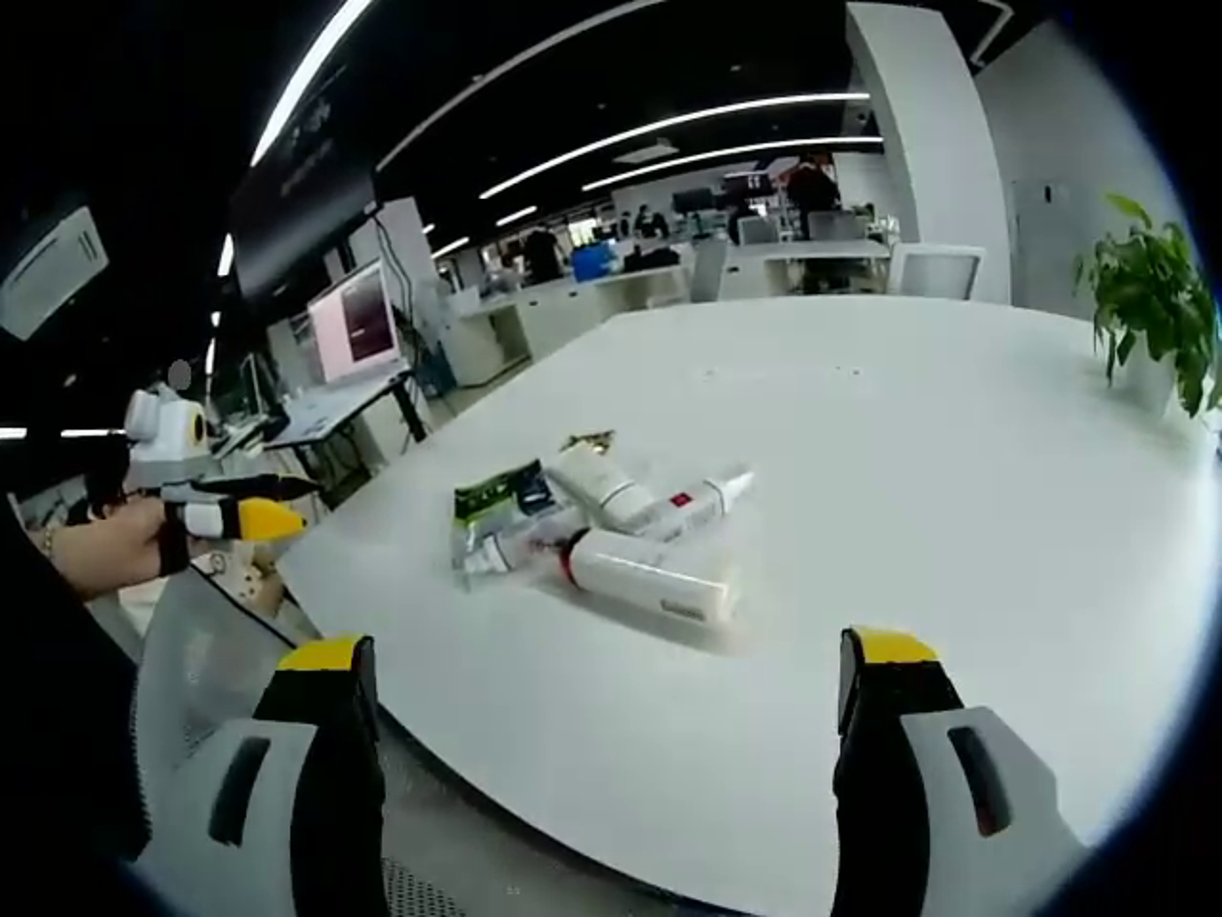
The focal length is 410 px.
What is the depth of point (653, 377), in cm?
66.9
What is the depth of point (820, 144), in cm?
387.9
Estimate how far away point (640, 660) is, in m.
0.24
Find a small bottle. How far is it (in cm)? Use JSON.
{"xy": [646, 574], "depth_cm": 25.6}
